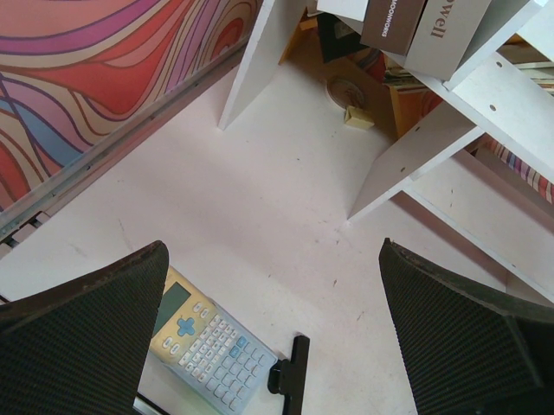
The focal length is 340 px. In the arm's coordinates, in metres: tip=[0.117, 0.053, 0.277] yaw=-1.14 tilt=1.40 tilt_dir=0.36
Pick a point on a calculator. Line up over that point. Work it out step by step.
Calculator: pixel (206, 347)
Spot straight below the gripper: (183, 333)
Gap right in the picture: about 0.026 m
Gap up in the picture: about -0.014 m
Picture right, in the arm's axes = (cos(yaw), sin(yaw)) = (cos(-1.14), sin(-1.14)) = (0.418, -0.909)
Picture up, in the arm's axes = (-sin(yaw), cos(yaw)) = (0.909, 0.418)
Move = gap right * picture right + gap up * picture up = 0.026 * (0.418, -0.909) + (-0.014) * (0.909, 0.418) = (-0.002, -0.029) m
Goal = tip + move = (0.117, 0.053) + (-0.002, -0.029) = (0.115, 0.024) m
Distance to move = sqrt((-0.002)^2 + (-0.029)^2) = 0.029 m
Lined up before moving (within 0.02 m)? 0.029 >= 0.02, so no
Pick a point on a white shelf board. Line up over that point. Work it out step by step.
White shelf board: pixel (460, 190)
Spot straight below the gripper: (183, 333)
Gap right in the picture: about 0.337 m
Gap up in the picture: about 0.189 m
Picture right, in the arm's axes = (cos(yaw), sin(yaw)) = (cos(-1.14), sin(-1.14)) = (0.418, -0.909)
Picture up, in the arm's axes = (-sin(yaw), cos(yaw)) = (0.909, 0.418)
Move = gap right * picture right + gap up * picture up = 0.337 * (0.418, -0.909) + 0.189 * (0.909, 0.418) = (0.313, -0.227) m
Goal = tip + move = (0.117, 0.053) + (0.313, -0.227) = (0.430, -0.174) m
Distance to move = sqrt(0.313^2 + (-0.227)^2) = 0.387 m
Lined up before moving (within 0.02 m)? 0.387 >= 0.02, so no
